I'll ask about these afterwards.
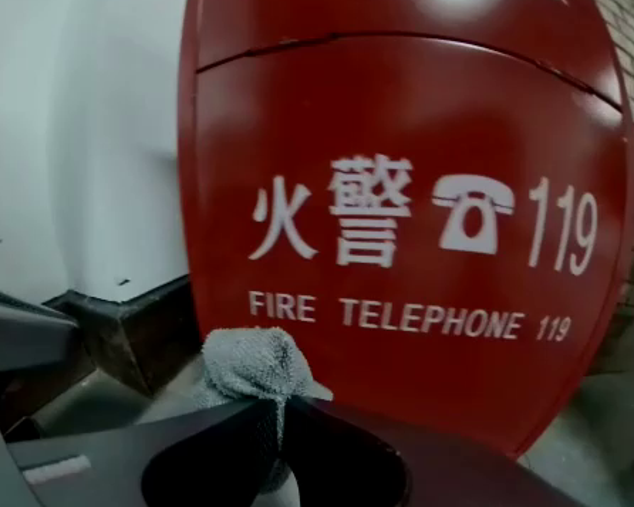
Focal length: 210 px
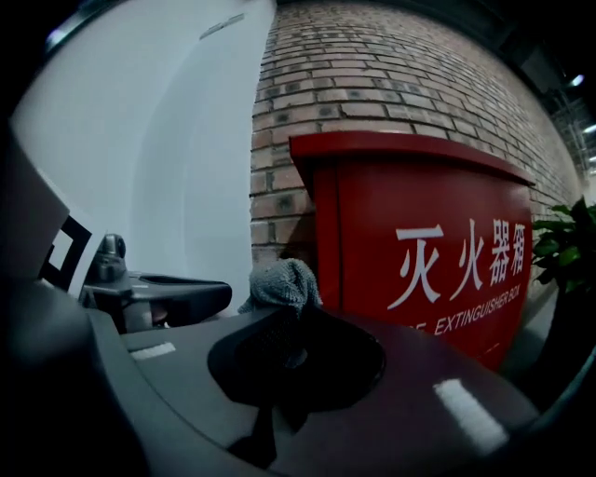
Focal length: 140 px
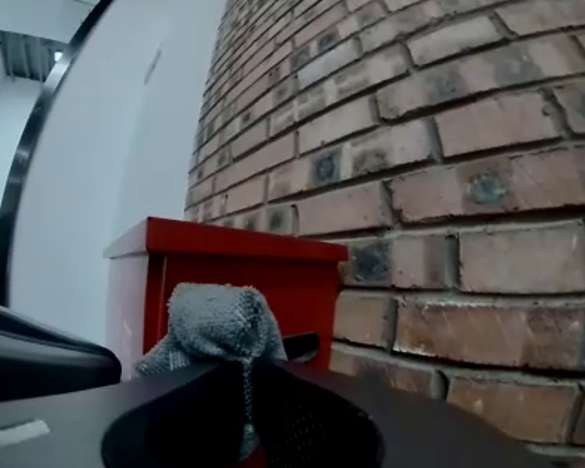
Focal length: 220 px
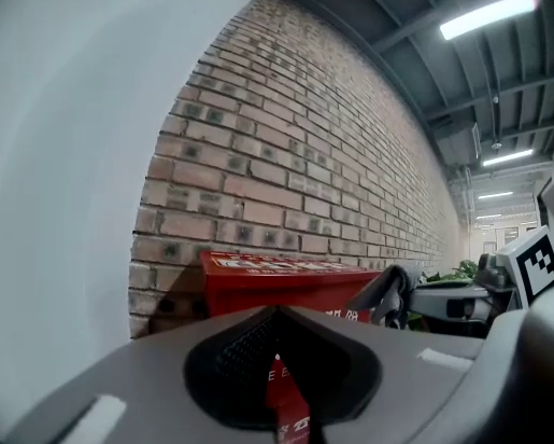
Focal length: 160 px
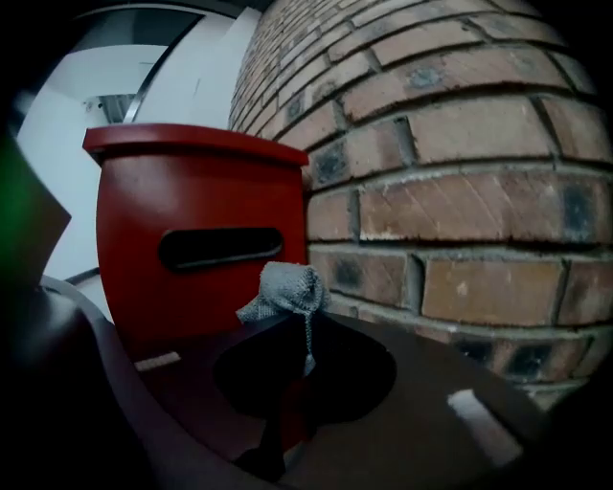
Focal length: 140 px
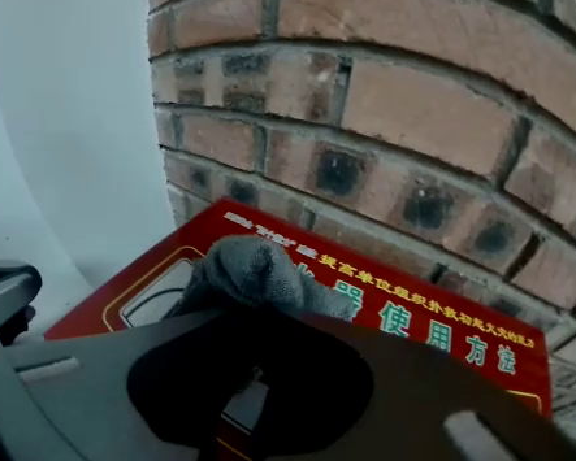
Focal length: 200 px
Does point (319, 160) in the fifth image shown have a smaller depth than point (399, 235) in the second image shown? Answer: No
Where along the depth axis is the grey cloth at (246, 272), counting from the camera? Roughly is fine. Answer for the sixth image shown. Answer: 102 millimetres
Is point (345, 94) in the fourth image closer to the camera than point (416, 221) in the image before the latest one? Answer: No
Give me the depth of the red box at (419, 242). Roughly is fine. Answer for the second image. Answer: 84 millimetres
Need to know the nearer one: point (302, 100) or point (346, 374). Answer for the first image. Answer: Point (302, 100)
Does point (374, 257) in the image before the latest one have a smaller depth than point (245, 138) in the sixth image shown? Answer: Yes
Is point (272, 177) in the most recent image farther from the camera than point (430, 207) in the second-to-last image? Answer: Yes
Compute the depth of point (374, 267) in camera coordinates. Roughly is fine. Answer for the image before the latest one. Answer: 124 millimetres
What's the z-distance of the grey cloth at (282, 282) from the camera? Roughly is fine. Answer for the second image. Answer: 98 millimetres
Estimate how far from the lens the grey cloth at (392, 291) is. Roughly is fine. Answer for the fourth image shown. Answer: 146 millimetres
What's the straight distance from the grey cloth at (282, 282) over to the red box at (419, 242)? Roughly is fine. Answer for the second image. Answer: 104 millimetres
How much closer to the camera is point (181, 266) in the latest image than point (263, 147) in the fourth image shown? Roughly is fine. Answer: 315 millimetres
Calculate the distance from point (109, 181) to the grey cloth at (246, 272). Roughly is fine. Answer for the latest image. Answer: 243 millimetres
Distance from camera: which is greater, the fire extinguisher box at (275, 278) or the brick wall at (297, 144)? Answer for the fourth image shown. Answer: The brick wall
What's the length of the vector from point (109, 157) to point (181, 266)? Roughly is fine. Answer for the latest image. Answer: 193 millimetres
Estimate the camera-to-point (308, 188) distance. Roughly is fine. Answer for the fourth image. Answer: 510 millimetres
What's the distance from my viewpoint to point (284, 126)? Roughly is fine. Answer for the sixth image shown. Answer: 145 millimetres
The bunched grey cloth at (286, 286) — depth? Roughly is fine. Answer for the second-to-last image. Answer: 98 millimetres
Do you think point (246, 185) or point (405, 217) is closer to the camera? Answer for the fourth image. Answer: Point (246, 185)
